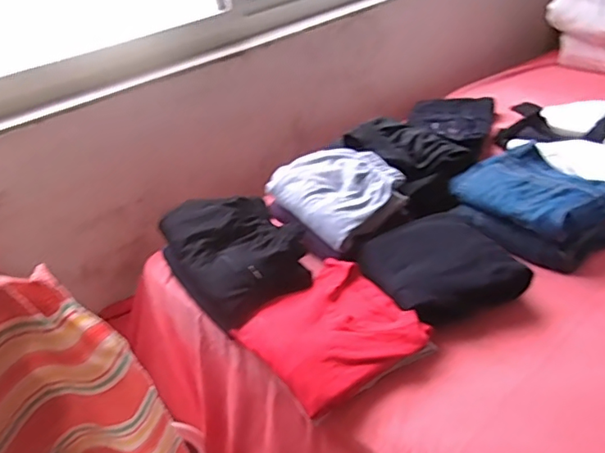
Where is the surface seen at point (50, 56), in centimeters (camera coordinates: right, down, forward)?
(-50.3, -32.6, 112.1)

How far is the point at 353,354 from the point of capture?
726 mm

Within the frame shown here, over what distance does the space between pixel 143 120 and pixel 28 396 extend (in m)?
0.78

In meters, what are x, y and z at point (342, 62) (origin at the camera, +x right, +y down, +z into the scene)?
(0.098, -0.406, 1.482)

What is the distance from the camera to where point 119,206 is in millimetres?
1214

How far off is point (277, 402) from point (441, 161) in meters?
0.56

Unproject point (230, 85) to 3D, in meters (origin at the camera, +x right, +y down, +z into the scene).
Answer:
(-0.168, -0.312, 1.306)

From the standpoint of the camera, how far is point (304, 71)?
1.39 m

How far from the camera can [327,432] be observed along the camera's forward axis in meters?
0.73

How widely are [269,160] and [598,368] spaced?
2.952 ft

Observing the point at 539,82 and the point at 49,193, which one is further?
the point at 539,82

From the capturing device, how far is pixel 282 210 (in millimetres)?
1038

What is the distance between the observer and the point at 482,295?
811mm

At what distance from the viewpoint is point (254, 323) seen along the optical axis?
797 millimetres

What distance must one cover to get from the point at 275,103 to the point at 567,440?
0.99m

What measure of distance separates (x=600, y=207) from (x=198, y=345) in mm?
727

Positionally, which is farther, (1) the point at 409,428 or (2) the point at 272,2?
(2) the point at 272,2

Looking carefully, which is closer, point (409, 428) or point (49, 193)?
point (409, 428)

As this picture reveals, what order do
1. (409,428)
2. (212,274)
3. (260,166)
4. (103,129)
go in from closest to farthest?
1. (409,428)
2. (212,274)
3. (103,129)
4. (260,166)

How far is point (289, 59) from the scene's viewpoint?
1353 mm

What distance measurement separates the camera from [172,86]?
1.26 metres

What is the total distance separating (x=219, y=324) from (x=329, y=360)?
0.786ft

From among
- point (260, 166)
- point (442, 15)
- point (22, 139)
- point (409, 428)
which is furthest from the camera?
point (442, 15)
